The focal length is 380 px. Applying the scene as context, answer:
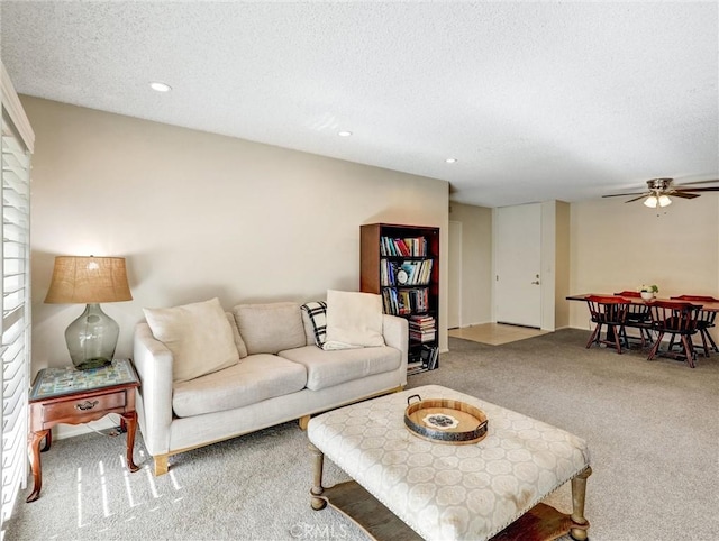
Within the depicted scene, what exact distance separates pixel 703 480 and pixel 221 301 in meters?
3.43

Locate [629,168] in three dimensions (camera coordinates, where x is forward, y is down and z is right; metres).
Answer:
(4.27, -1.13, 3.01)

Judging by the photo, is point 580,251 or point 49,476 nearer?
point 49,476

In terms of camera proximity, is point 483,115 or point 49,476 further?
point 483,115

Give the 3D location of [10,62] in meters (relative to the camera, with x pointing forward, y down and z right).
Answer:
(2.07, -1.13, -1.89)

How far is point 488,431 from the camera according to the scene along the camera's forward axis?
1.72 meters

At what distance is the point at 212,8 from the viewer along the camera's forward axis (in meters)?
1.63

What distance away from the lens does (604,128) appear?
3014mm

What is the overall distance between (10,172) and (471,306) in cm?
642

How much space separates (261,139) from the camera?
3377mm

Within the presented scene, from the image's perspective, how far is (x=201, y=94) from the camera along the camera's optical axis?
2479 mm

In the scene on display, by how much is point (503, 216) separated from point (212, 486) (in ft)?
21.8

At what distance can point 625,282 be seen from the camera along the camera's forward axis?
6.25 meters

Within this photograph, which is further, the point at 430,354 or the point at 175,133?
the point at 430,354

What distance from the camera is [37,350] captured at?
253cm

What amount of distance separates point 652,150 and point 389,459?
383 centimetres

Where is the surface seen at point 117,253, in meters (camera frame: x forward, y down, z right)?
(2.81, -0.13, -1.77)

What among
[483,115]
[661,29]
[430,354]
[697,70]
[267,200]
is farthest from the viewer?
[430,354]

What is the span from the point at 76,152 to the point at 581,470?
349cm

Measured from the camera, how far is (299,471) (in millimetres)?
2213

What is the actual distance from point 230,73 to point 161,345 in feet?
5.43

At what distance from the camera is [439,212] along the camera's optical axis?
499cm

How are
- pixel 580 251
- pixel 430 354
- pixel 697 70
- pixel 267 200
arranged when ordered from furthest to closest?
pixel 580 251
pixel 430 354
pixel 267 200
pixel 697 70
